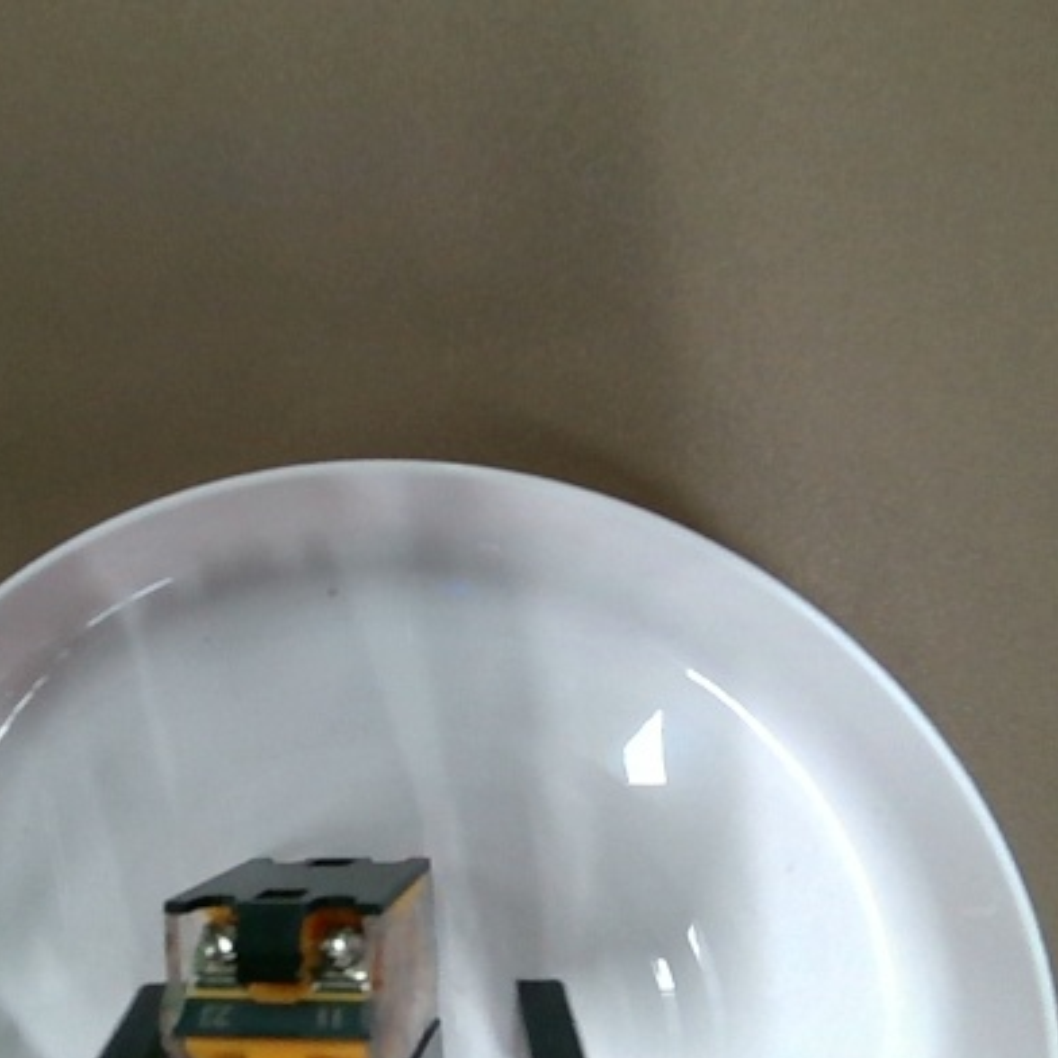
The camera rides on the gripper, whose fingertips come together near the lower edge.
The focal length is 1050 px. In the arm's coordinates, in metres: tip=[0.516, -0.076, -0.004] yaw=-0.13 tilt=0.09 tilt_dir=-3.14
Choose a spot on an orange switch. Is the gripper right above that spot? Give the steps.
Orange switch: pixel (303, 1013)
Where the gripper would land: (350, 1032)
Error right in the image ≈ 0.000 m
Error up in the image ≈ 0.019 m
Image right, in the arm's axes = (cos(yaw), sin(yaw)) = (cos(-0.13), sin(-0.13)) = (0.992, -0.130)
Image up, in the arm's axes = (-sin(yaw), cos(yaw)) = (0.130, 0.992)
Move = error right × image right + error up × image up = 0.000 × (0.992, -0.130) + 0.019 × (0.130, 0.992) = (0.002, 0.019) m
New position = tip + move = (0.516, -0.076) + (0.002, 0.019) = (0.518, -0.057) m
Distance to move = √(0.002² + 0.019²) = 0.019 m
Lined up (within 0.02 m)? 0.019 < 0.02, so yes
